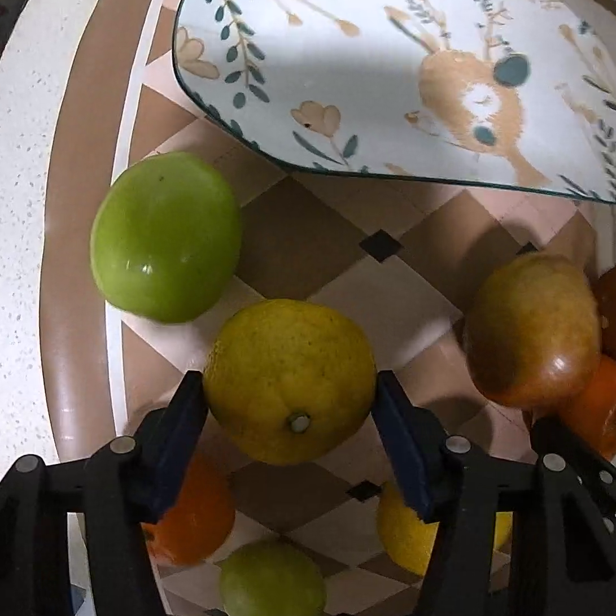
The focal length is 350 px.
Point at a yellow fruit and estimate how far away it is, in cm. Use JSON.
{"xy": [289, 375], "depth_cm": 9.0}
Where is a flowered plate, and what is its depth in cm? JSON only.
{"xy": [358, 53], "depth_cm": 13.7}
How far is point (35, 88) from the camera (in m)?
0.15
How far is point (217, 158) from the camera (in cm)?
14.6
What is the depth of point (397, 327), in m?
0.15
